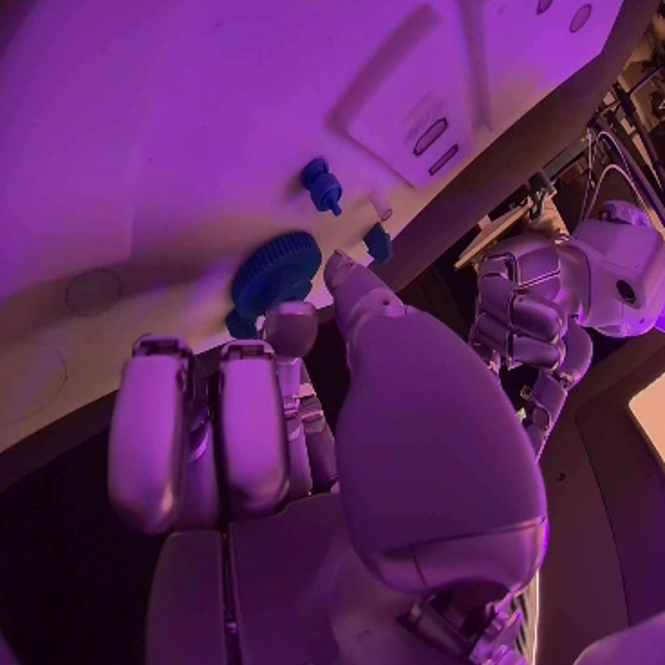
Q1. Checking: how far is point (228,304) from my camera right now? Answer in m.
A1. 0.153 meters.

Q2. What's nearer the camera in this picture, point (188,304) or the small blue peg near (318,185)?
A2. The small blue peg near (318,185).

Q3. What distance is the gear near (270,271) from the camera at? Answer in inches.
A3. 5.1 inches.

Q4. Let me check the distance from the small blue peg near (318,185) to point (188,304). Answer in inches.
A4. 3.4 inches.

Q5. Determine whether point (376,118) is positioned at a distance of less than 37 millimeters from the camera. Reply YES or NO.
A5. NO.

